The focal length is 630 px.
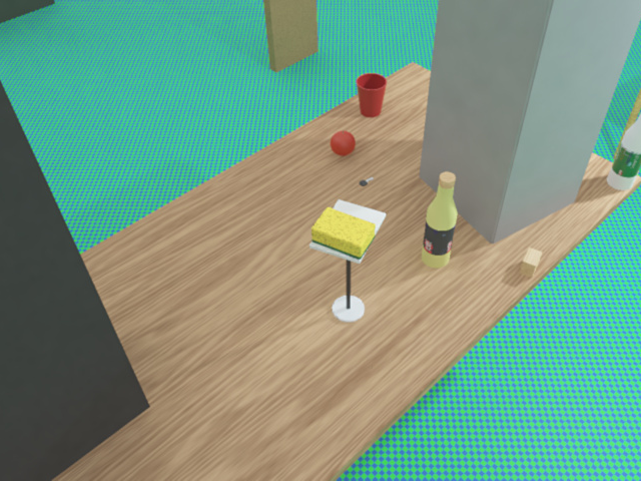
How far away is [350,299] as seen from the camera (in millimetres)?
1249

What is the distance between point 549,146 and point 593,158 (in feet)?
1.310

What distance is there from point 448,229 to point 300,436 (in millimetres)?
492

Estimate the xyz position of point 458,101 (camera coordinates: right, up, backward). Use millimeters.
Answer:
(283, 285, -1293)

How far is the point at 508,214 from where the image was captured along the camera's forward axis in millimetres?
1343

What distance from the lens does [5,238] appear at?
29.84 inches

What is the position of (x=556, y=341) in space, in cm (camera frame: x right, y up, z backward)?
(76.9, -32.8, -204.3)

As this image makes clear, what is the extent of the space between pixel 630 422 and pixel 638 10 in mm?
1243

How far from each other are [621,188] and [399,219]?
547 millimetres

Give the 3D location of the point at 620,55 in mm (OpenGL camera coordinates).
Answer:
(567, 349, -1179)

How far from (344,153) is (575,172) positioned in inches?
21.55

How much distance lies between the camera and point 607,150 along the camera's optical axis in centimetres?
269.2

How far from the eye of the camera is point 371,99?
166.9 centimetres

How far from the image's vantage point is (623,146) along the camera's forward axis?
1431 millimetres

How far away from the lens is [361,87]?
5.419ft

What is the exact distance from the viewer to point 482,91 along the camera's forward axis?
121.3 cm

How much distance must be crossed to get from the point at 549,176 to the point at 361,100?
0.572 meters

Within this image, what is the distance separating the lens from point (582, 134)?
50.88 inches
